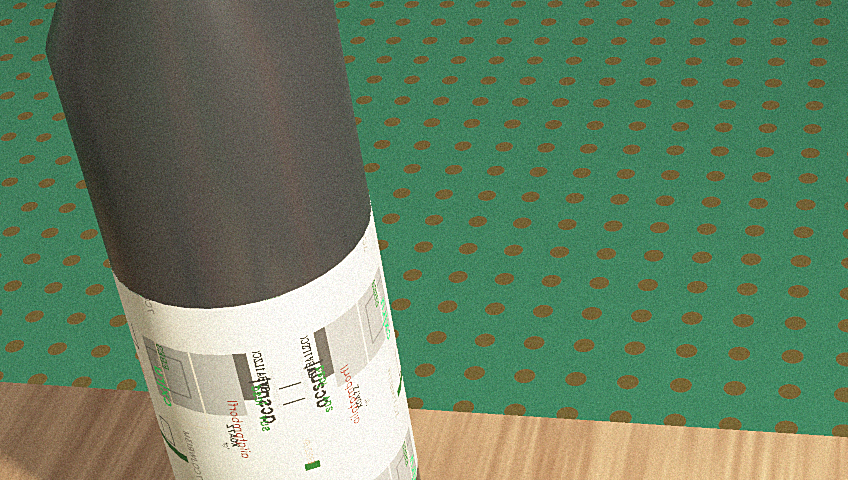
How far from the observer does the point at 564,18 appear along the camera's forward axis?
7.571 feet

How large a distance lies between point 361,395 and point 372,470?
0.03 metres

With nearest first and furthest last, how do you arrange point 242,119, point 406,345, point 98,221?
point 242,119, point 98,221, point 406,345

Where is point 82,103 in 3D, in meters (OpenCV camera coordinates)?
(-0.099, -0.040, 0.467)

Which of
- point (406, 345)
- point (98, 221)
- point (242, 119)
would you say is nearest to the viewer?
point (242, 119)

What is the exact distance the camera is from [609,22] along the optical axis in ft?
7.48

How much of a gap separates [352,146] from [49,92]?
1.91m

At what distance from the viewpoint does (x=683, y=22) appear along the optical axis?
2253 millimetres

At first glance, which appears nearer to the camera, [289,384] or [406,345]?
[289,384]

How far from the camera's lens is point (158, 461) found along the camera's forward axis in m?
0.68

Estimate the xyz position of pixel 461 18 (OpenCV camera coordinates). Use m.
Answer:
(0.055, -0.323, 2.348)

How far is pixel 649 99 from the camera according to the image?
2.10 m

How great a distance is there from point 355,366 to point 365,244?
42 millimetres

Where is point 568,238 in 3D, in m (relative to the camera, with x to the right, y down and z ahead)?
(0.168, -0.002, 1.877)

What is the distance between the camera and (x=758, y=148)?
1.98m

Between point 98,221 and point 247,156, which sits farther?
point 98,221

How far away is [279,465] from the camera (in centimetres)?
53.6

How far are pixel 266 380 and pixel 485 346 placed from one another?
123.1cm

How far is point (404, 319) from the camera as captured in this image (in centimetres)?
179.5

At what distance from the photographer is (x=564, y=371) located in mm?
1688

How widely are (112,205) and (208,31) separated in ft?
0.23
